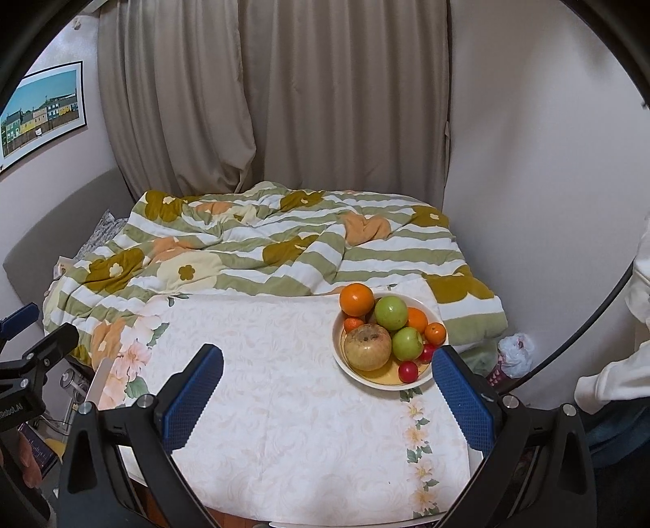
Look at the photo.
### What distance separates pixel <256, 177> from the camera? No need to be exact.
1419 mm.

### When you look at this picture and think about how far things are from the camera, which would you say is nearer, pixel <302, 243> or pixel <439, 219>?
Pixel <302, 243>.

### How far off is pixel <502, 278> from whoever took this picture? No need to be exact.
813 mm.

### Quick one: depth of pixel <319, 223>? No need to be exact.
1077 mm.

